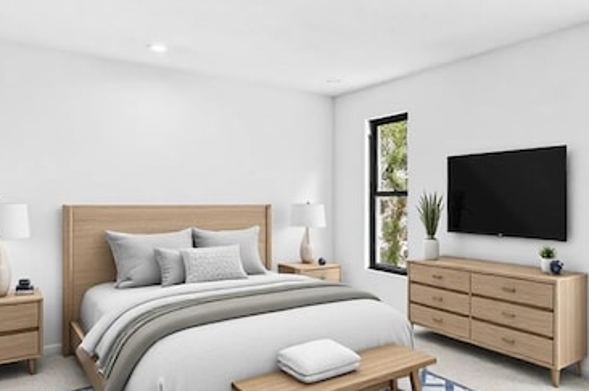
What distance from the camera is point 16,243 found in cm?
453

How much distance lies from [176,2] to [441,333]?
324 centimetres

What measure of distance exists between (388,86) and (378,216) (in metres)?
1.42

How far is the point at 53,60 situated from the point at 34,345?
227 cm

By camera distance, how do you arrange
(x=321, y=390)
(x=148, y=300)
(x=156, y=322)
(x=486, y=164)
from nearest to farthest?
(x=321, y=390) → (x=156, y=322) → (x=148, y=300) → (x=486, y=164)

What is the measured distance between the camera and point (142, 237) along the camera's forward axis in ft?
14.9

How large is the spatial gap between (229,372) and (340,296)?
1023 millimetres

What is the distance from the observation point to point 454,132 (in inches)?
180

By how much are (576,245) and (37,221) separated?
4.23 metres

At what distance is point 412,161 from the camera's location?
5064 millimetres

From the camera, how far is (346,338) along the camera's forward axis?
9.81 feet

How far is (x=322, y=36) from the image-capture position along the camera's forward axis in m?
3.95

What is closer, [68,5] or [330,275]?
[68,5]

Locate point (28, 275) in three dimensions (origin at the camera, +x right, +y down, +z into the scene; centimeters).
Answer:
(-209, 65, 456)

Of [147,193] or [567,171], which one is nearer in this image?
[567,171]

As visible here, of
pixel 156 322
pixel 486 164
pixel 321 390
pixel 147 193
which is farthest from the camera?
pixel 147 193

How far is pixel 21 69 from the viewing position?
179 inches

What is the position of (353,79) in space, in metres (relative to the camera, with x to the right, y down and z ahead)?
(0.62, -1.19, 5.32)

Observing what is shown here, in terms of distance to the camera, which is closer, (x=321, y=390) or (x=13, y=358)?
(x=321, y=390)

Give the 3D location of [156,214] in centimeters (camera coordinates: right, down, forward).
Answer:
(-120, 18, 493)

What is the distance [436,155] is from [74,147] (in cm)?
317

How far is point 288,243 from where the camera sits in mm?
5831

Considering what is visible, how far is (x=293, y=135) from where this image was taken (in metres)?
5.87
